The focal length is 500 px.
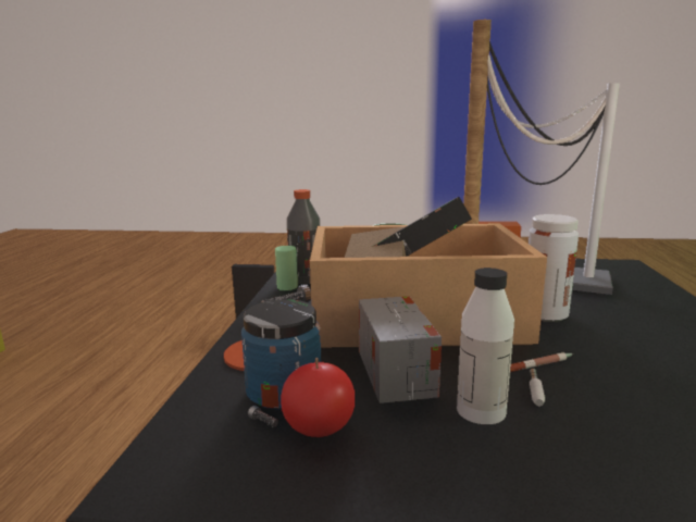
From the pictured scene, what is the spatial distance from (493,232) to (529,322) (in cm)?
20.3

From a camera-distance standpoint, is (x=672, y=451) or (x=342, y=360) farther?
(x=342, y=360)

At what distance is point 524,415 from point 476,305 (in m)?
0.134

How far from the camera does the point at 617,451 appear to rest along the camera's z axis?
45.4 centimetres

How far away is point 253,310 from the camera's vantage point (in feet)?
1.762

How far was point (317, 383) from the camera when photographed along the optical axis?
458mm

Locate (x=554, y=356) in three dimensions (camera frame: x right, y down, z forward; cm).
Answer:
(25.3, 11.7, 61.4)

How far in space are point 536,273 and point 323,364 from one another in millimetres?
317

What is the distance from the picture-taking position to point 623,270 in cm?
96.4

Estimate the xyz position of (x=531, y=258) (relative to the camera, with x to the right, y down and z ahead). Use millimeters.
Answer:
(232, -3, 632)

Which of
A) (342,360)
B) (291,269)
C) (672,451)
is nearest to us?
(672,451)

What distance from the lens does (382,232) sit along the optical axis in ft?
2.512

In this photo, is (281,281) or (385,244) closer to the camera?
(385,244)

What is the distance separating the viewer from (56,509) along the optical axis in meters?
1.651

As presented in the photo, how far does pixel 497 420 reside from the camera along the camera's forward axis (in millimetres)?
498

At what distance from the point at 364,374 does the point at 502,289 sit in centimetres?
20.5

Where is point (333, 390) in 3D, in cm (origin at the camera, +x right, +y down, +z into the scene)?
(-1.3, 11.9, 45.7)

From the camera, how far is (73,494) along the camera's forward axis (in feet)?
5.631

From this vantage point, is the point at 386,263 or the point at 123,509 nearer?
the point at 123,509

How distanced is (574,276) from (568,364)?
1.048ft

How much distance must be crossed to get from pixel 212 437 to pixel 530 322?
1.375 feet

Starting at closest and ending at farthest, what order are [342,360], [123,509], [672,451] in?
[123,509] → [672,451] → [342,360]

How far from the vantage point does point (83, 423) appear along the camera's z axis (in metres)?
2.110
